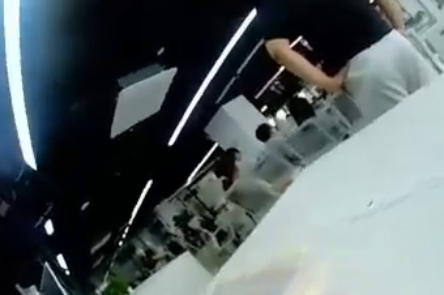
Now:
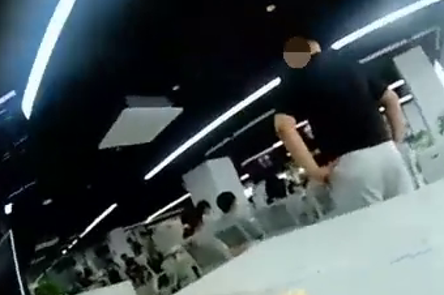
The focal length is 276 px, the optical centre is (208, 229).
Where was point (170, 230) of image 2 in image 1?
[212, 184]
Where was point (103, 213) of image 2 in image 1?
[143, 192]
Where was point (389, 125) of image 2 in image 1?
[385, 14]
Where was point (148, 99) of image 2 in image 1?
[139, 73]
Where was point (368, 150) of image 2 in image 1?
[375, 47]
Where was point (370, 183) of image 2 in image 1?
[388, 79]
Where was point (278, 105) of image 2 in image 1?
[267, 30]
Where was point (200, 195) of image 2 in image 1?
[227, 141]
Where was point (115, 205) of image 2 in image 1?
[151, 181]
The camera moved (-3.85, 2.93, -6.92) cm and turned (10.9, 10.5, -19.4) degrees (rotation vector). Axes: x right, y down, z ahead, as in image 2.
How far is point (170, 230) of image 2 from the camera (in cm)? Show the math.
Same point in image 1: (212, 184)
Lens distortion: small
Corrected for the turn = (212, 184) rotated by (-10.9, -10.5, 19.4) degrees = (168, 231)
Disparity in x = 168 - 170 = -2 px, too small to triangulate
Estimated depth: about 530.6 cm
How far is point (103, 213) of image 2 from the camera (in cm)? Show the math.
Same point in image 1: (143, 192)
Lens distortion: too large to triangulate
Estimated depth: about 525.6 cm
